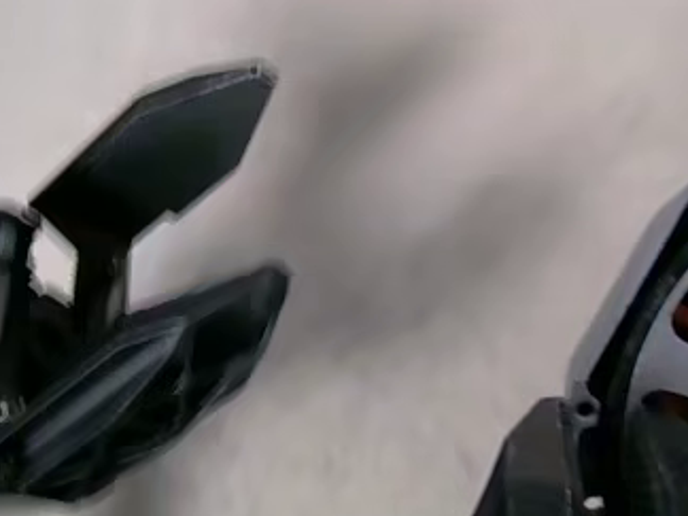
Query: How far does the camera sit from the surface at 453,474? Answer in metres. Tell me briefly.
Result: In camera coordinates, the surface at 453,474 has a depth of 0.190 m.
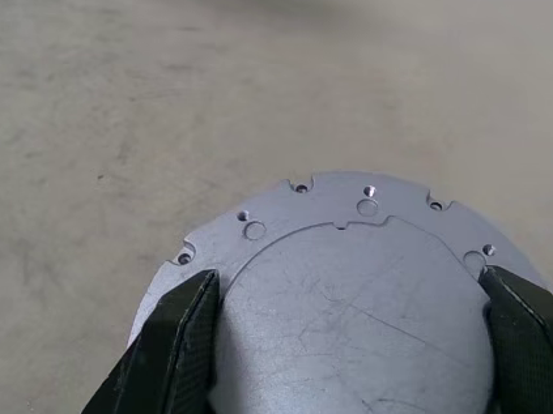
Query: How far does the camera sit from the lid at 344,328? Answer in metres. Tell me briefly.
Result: In camera coordinates, the lid at 344,328 has a depth of 0.095 m.
